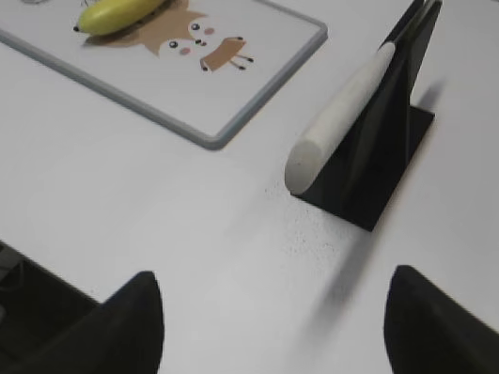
[request] How would you describe where the board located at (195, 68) is, relative to the fingers, on all three gripper axes?
[reply] 77 mm to the left / 6 mm up / 404 mm forward
